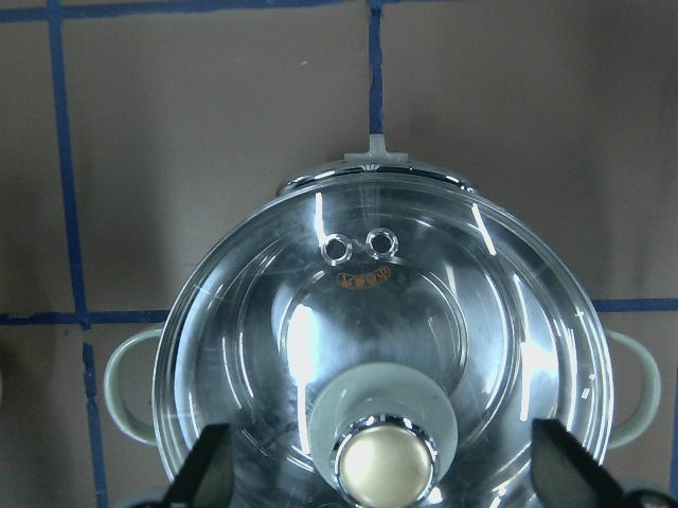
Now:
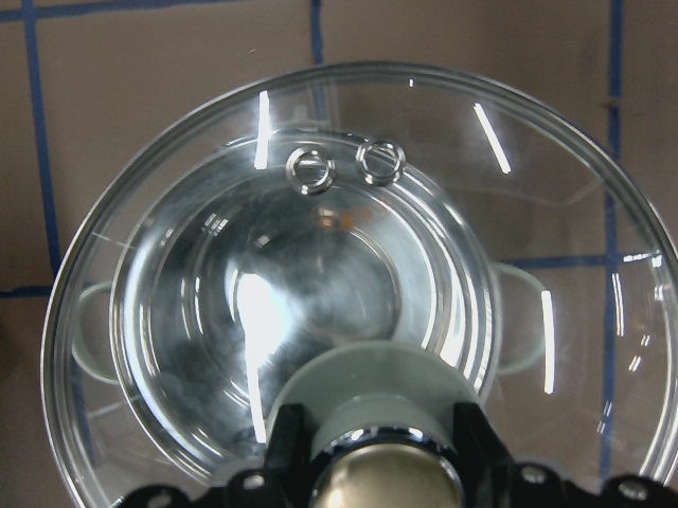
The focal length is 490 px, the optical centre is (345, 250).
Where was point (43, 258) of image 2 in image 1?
[64, 283]
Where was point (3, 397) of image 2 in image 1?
[17, 431]
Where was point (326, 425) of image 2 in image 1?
moved
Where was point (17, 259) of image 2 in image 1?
[35, 284]
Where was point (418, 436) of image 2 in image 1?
moved
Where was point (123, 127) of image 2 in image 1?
[157, 143]
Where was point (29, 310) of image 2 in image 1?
[47, 339]
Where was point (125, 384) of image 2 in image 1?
hidden
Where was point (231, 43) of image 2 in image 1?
[280, 54]
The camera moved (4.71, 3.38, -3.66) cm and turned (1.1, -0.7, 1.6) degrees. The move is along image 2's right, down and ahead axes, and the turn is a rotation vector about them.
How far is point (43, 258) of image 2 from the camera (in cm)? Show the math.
Same point in image 1: (64, 283)
Lens distortion: small
Without the rotation = (64, 283) rotated by (-1.1, 0.7, -1.6) degrees = (73, 300)
Parallax in y = 300 - 258 = 42 px
Pixels from centre = 300 - 250 = 50 px
Depth = (focal length × move down - pixels from centre × move ahead) / parallax = (490 × 3.38 - 50 × (-3.66)) / 42 = (1656.2 - (-183)) / 42 = 1839.2 / 42 = 43.8 cm
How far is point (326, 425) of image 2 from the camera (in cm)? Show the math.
Same point in image 1: it moved, so can't triangulate
Depth ≈ 14.3 cm
